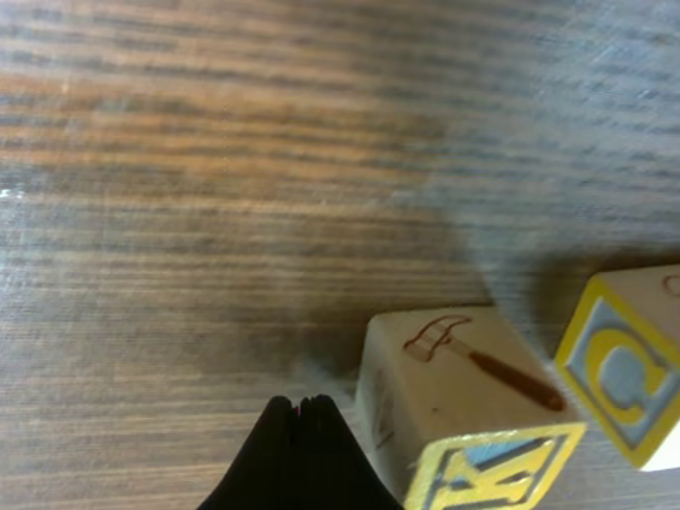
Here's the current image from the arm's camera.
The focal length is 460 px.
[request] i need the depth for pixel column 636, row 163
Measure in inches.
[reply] Approximately 3.5 in
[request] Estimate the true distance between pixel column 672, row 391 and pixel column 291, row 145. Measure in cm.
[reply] Approximately 8.0 cm
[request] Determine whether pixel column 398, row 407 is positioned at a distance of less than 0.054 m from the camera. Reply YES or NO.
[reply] NO
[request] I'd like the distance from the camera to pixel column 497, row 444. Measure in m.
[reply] Approximately 0.079 m
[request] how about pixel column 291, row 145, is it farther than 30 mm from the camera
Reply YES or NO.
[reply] YES
